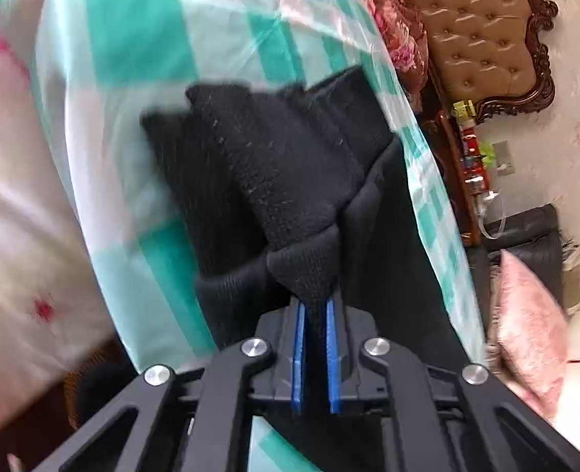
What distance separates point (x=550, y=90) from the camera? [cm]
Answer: approximately 94.6cm
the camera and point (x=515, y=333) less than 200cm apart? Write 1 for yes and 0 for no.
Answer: 1
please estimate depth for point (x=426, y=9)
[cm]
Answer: approximately 106.7cm
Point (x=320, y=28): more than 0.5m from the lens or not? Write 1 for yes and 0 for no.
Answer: 0
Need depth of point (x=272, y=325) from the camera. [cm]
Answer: approximately 9.2cm
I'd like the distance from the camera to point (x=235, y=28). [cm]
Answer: approximately 16.0cm
